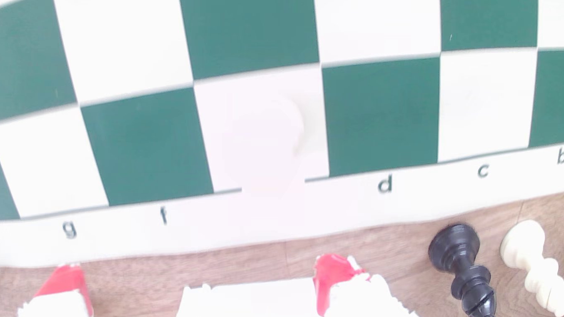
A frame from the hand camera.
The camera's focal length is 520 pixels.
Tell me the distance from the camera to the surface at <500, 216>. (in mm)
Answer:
179mm
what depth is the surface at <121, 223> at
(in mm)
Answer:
167mm
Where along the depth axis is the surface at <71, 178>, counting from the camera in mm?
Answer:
158mm
